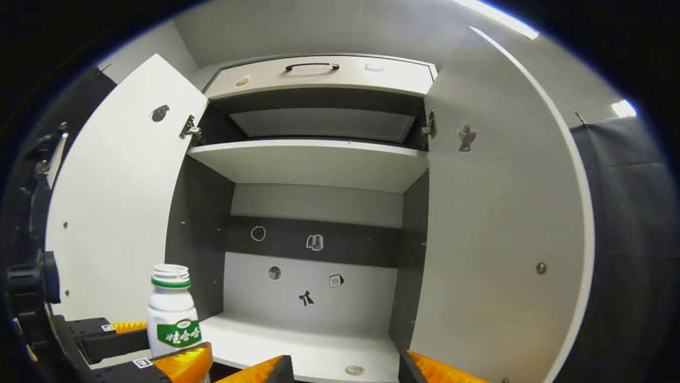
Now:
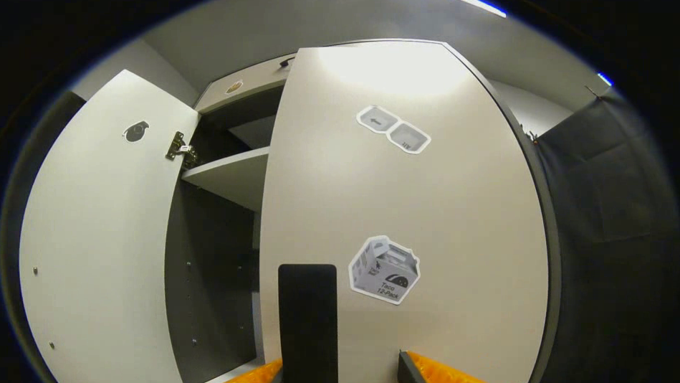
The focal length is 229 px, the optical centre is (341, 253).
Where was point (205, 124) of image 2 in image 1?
[211, 109]
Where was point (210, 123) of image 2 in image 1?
[215, 108]
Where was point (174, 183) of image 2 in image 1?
[182, 157]
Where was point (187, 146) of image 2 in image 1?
[195, 128]
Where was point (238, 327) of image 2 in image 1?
[213, 282]
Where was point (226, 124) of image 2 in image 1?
[229, 110]
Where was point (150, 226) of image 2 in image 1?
[161, 192]
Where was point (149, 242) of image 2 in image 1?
[159, 205]
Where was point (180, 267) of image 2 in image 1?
[177, 227]
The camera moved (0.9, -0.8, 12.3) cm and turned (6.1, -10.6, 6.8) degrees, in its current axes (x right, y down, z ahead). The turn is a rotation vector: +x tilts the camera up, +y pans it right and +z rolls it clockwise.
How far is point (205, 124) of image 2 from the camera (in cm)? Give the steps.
Match in image 1: (211, 109)
Lens distortion: too large to triangulate
Depth by eye ~ 32.9 cm
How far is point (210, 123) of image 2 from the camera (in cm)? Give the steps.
Match in image 1: (215, 108)
Lens distortion: too large to triangulate
Depth by eye ~ 34.3 cm
